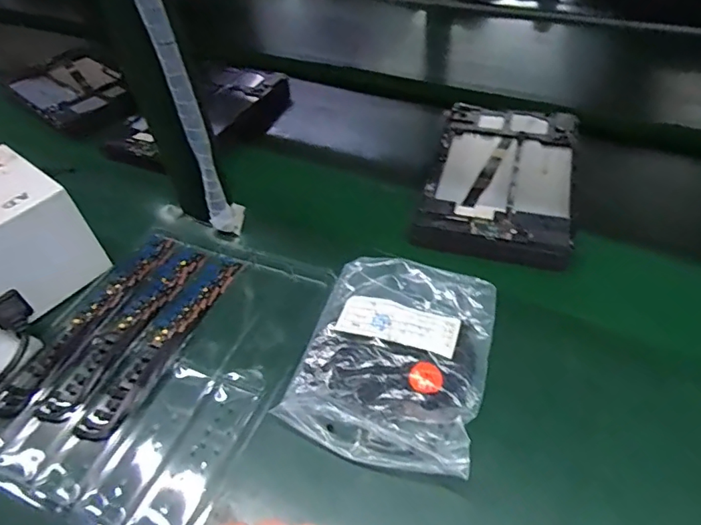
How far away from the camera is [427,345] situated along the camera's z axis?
0.39 metres

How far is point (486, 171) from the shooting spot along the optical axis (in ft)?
1.78

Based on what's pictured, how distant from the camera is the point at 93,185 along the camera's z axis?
0.66m

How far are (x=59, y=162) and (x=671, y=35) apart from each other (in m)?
0.97

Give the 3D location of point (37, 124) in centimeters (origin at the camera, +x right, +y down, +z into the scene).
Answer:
(-45.0, -19.9, 71.5)

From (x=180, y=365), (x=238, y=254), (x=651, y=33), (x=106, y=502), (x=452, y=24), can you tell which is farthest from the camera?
(x=452, y=24)

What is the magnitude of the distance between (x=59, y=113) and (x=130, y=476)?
22.88 inches

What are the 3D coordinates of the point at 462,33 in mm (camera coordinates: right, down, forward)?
(221, -452, 982)

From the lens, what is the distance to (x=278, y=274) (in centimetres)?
48.3

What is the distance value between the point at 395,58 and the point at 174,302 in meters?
0.82

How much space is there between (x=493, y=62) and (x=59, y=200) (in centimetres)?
83.8

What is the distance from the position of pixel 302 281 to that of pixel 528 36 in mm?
769

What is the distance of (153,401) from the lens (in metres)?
0.40

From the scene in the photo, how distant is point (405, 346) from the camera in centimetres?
39.3

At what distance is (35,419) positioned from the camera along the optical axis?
395mm

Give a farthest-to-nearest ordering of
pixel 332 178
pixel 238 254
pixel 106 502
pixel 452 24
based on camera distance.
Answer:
pixel 452 24, pixel 332 178, pixel 238 254, pixel 106 502

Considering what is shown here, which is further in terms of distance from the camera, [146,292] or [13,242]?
[146,292]

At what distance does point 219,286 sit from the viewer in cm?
47.6

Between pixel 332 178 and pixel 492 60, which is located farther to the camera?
pixel 492 60

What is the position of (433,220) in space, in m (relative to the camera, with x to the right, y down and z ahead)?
(0.082, -0.041, 0.493)

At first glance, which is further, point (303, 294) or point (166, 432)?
point (303, 294)

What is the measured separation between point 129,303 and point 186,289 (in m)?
0.05

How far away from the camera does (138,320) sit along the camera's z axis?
45.0 centimetres
